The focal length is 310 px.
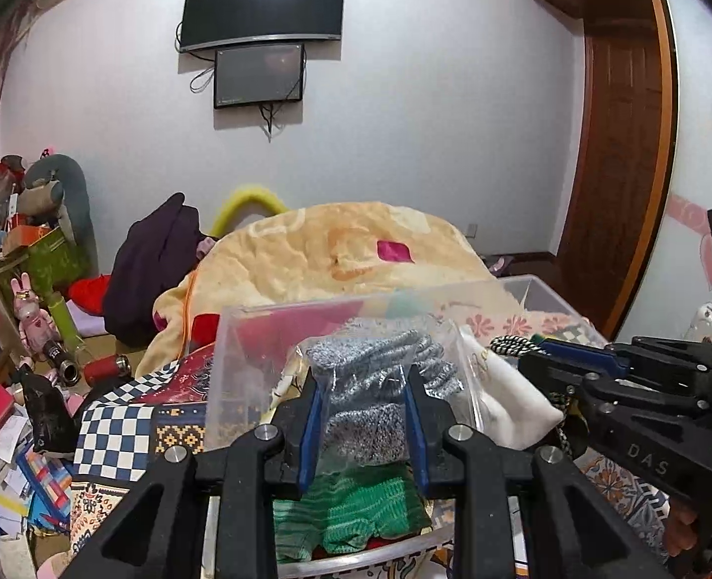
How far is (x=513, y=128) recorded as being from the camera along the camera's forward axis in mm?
1496

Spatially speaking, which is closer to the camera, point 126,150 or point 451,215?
point 126,150

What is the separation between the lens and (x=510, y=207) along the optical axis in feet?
5.850

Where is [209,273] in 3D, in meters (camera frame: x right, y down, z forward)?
(-0.326, -0.037, 0.626)

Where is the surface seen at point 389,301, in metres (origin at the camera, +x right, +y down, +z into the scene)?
(0.024, 0.008, 0.215)

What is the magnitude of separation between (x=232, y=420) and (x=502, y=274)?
1539mm

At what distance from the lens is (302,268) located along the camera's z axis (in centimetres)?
66.4

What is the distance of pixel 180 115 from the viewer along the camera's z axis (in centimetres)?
105.9

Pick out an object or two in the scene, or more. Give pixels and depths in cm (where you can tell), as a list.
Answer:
- patterned cloth (116,439)
- yellow blanket (344,254): 68.1 cm
- wooden door (608,165): 136.1 cm
- clear plastic bin (246,354)

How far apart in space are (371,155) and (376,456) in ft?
4.923

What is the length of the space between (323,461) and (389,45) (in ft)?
5.332

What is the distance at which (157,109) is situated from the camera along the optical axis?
3.292 ft

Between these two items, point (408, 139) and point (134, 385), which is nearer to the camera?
point (134, 385)

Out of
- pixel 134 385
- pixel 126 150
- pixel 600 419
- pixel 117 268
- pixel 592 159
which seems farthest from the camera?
pixel 592 159

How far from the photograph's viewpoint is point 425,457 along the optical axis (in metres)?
0.070

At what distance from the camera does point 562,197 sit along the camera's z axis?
183.7 centimetres

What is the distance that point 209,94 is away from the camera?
105.6 cm

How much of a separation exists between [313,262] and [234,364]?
1.698 ft
